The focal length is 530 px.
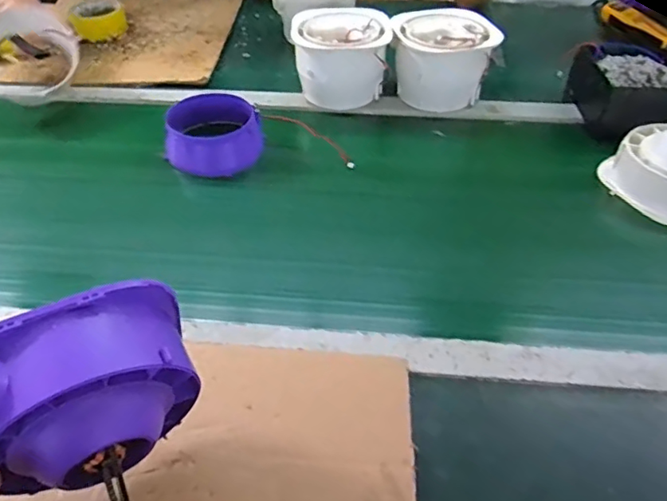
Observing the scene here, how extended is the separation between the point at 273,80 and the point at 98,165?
1.029 ft

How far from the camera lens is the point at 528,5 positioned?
1.093 metres

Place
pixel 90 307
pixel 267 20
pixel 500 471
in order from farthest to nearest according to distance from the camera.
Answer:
pixel 267 20
pixel 500 471
pixel 90 307

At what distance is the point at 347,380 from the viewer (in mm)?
453

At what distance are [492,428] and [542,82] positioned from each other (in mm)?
659

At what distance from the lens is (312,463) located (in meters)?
0.402

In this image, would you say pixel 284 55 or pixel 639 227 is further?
pixel 284 55

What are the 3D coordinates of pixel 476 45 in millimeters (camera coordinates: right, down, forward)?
(192, -275, 726)

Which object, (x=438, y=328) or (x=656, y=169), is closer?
(x=438, y=328)

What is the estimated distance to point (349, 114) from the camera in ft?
2.589

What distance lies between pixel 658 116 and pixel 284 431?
614 millimetres

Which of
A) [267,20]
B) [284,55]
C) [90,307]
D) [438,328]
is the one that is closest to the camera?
[90,307]

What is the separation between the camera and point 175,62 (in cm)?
86.8

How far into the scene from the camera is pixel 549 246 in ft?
2.052

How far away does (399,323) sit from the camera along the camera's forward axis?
52.5cm

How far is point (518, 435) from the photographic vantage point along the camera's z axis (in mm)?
432

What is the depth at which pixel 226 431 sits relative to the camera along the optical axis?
0.416 m

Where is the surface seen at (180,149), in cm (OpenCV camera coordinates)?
(-20.0, -13.1, 68.7)

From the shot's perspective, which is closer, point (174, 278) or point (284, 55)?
point (174, 278)

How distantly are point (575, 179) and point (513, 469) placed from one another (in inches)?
16.35

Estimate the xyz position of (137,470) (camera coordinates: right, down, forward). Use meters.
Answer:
(-0.145, 0.162, 0.388)

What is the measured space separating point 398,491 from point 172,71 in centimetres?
71.9

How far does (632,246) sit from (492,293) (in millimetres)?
187
